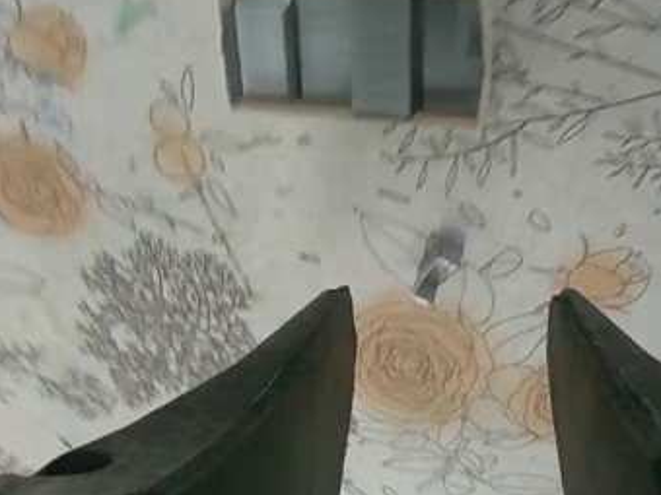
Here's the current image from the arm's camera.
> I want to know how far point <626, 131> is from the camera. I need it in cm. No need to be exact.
about 17 cm
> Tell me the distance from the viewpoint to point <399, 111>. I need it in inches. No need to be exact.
about 7 in
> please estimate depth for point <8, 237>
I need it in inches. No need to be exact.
about 9 in
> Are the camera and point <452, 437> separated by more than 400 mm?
no
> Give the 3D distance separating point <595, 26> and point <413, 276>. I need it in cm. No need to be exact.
about 8 cm
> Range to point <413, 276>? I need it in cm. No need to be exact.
about 21 cm
